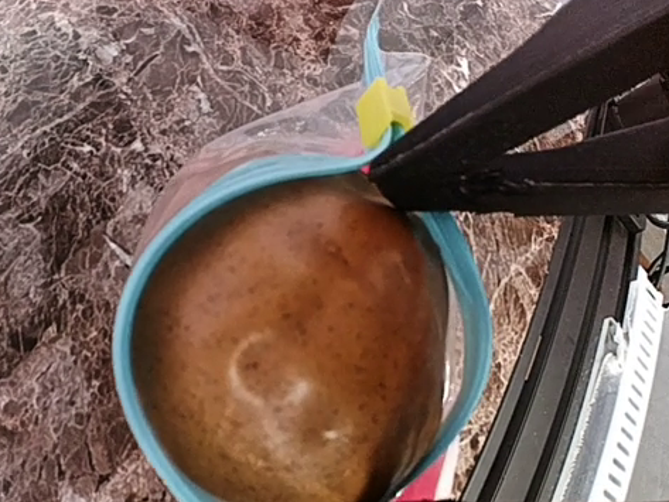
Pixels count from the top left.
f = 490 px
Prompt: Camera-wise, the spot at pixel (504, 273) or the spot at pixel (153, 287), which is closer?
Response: The spot at pixel (153, 287), by the look of it.

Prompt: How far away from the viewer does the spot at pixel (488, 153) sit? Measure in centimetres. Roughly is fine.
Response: It's about 7 cm away.

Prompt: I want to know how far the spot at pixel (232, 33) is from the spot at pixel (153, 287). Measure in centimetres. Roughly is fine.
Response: About 19 cm, straight-line.

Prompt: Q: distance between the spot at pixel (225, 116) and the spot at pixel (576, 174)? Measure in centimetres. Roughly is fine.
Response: Estimated: 16 cm.

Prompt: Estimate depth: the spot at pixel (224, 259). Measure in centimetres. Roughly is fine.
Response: 6 cm from the camera.

